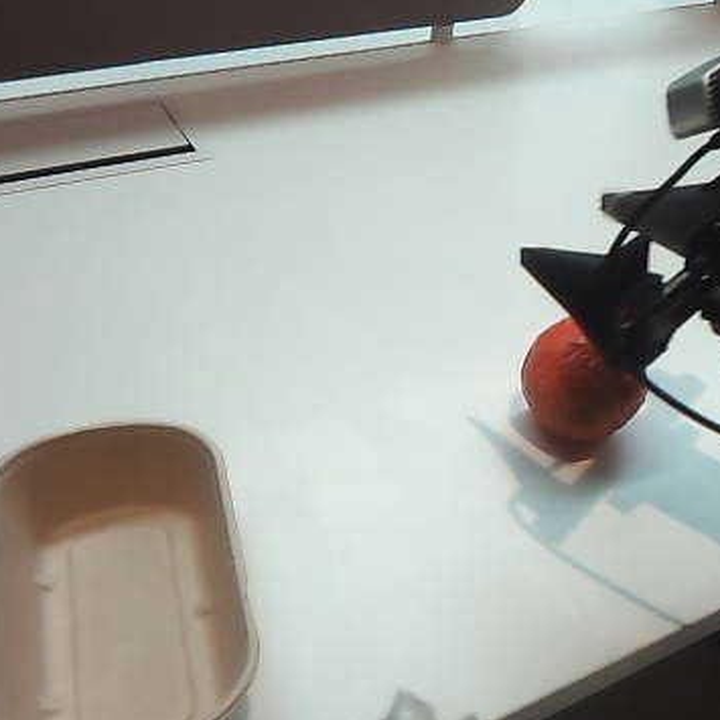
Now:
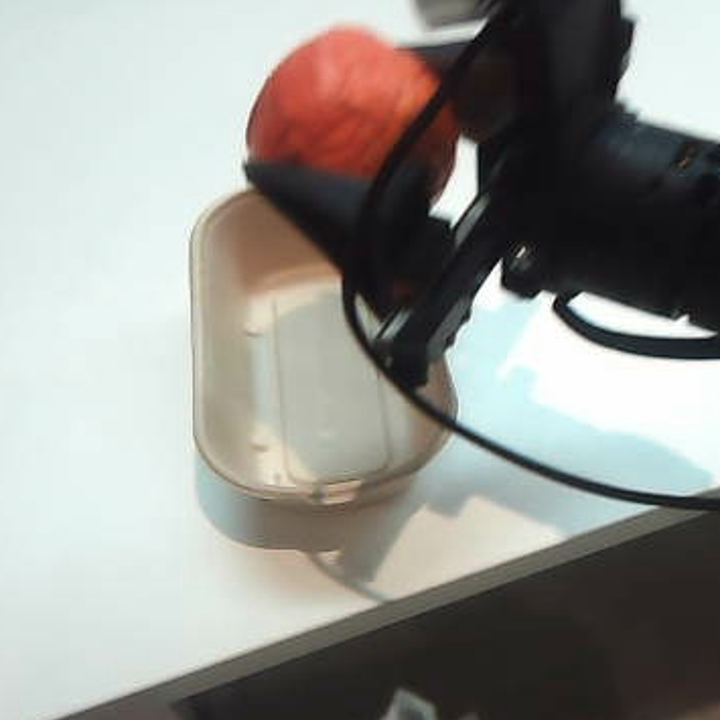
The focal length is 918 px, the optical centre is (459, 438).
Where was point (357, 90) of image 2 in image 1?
moved
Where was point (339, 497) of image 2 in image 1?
out of view
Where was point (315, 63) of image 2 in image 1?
moved
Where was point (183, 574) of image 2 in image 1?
out of view
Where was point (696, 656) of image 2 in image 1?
out of view
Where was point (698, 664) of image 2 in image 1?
out of view
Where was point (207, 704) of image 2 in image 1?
out of view
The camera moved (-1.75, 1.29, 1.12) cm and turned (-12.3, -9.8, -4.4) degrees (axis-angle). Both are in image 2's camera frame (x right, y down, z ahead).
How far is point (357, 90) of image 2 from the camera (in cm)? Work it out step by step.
Same point in image 1: it moved, so can't triangulate
Estimated depth ≈ 30.7 cm
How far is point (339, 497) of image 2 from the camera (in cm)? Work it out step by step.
Same point in image 1: out of view, so can't triangulate
Estimated depth ≈ 37.7 cm
